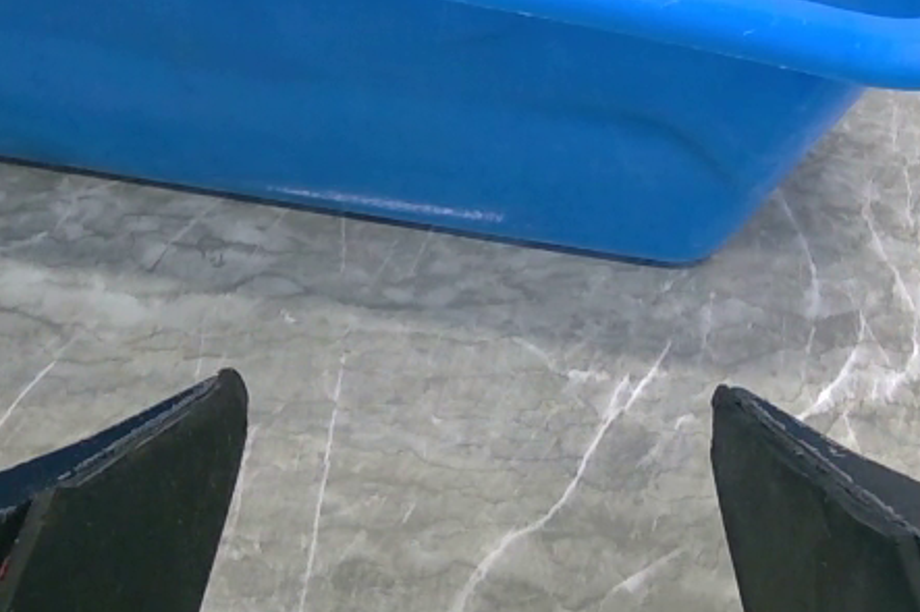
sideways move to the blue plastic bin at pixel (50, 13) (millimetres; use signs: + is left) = 114
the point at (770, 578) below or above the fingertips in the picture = below
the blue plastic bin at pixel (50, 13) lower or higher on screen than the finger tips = higher
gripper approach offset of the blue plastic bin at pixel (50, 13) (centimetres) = 10.9
